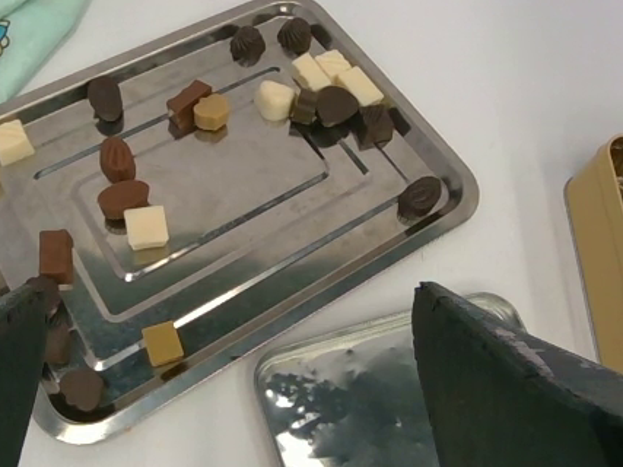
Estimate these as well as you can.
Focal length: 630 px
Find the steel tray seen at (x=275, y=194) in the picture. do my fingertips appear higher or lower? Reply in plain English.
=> In the picture, the fingertips appear lower than the steel tray seen at (x=275, y=194).
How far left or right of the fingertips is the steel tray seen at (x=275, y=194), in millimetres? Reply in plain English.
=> The lateral offset of the steel tray seen at (x=275, y=194) from the gripper fingertips is 32 millimetres right.
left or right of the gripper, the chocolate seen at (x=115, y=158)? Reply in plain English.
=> Horizontally, the chocolate seen at (x=115, y=158) is offset from the gripper to the left.
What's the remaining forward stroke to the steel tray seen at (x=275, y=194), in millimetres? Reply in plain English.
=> The axial distance from the jaws to the steel tray seen at (x=275, y=194) is 226 millimetres.
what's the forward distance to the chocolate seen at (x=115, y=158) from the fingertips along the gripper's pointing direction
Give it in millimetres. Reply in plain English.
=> Depth-wise, along the approach, the chocolate seen at (x=115, y=158) lies in front of the fingers by 242 millimetres.
